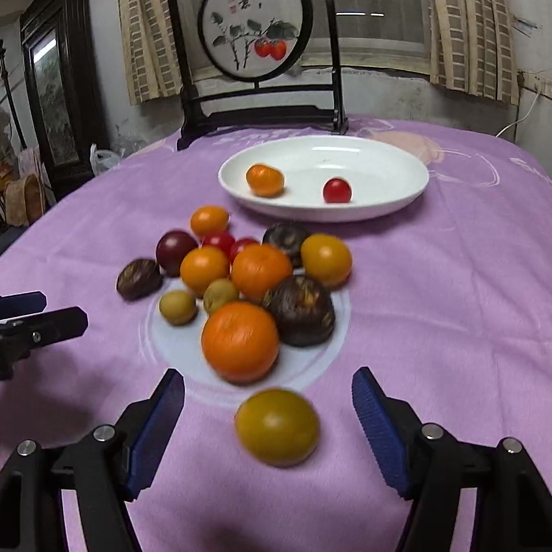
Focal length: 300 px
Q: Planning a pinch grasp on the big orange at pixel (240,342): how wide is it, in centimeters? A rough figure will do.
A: 5 centimeters
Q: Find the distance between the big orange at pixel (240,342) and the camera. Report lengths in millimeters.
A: 157 millimeters
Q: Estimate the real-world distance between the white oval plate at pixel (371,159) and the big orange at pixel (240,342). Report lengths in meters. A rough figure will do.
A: 0.36 meters
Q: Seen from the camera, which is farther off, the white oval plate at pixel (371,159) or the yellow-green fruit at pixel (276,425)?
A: the white oval plate
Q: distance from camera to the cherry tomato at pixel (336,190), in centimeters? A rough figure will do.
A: 28 centimeters
